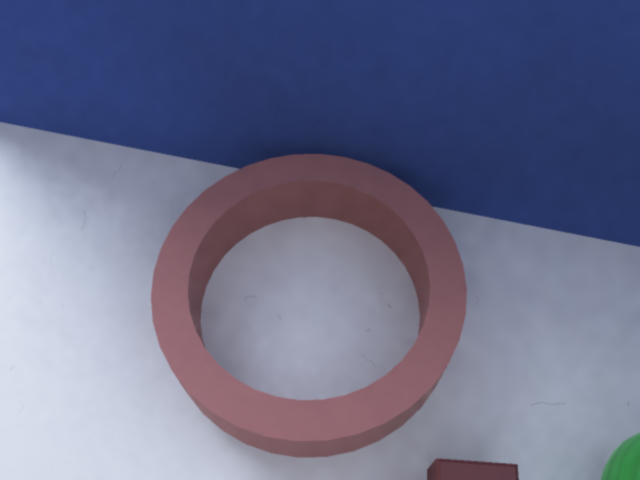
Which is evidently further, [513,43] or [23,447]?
[23,447]

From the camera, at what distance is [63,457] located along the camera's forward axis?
0.196 m

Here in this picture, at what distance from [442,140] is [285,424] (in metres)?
0.102

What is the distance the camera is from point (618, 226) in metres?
0.225

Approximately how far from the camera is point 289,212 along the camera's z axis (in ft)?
0.769

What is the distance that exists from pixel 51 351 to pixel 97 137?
0.089 metres

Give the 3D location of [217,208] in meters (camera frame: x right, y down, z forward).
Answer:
(-0.034, -0.011, 0.213)

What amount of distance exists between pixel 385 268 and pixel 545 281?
5.7 centimetres

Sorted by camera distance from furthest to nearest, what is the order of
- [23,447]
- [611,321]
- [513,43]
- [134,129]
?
[134,129]
[611,321]
[23,447]
[513,43]

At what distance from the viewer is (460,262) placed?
0.664 ft

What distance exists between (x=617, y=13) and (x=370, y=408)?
0.120 meters

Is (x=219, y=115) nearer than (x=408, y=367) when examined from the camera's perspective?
No

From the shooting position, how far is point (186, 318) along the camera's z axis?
19.3 centimetres

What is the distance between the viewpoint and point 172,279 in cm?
20.0

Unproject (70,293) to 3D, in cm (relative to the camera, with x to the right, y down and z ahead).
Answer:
(-8.8, 1.9, 22.4)

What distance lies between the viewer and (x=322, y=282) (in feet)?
0.740

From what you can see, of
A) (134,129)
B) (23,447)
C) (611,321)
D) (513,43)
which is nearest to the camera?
(513,43)

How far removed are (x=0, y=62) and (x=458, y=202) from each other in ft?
0.568

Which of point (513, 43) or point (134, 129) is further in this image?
point (134, 129)

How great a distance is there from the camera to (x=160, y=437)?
0.654ft

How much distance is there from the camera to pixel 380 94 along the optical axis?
196 mm

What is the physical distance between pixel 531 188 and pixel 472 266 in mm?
34

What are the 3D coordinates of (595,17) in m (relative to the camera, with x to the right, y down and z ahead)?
(0.067, -0.054, 0.155)
